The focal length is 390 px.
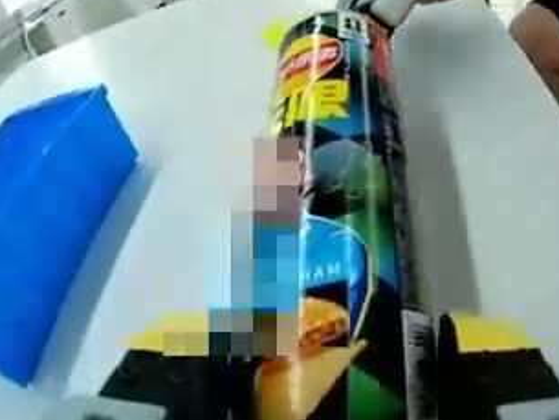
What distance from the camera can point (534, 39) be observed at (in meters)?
0.565

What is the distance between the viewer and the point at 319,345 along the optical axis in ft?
0.305

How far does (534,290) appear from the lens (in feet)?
0.469

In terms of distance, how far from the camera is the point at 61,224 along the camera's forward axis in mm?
238

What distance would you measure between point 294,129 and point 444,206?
0.099 m

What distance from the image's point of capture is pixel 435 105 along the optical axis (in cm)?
24.5

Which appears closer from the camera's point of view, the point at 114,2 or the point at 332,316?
the point at 332,316

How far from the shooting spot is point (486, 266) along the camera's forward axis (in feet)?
0.528

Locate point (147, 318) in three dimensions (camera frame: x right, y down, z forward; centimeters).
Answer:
(-7.6, 6.4, 20.8)

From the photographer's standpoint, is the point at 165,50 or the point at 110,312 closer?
the point at 110,312

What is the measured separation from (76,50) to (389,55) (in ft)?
2.777

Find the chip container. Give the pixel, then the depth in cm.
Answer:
(336, 237), 11.1 cm

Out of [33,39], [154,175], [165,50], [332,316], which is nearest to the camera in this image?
[332,316]

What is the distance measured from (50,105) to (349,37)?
28.1cm

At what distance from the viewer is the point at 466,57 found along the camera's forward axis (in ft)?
0.890

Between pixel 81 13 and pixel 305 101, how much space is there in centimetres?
352.7

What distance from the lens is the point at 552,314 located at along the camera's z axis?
13.3 centimetres

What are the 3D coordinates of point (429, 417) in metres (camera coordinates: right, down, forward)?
(0.036, 0.056, 0.085)
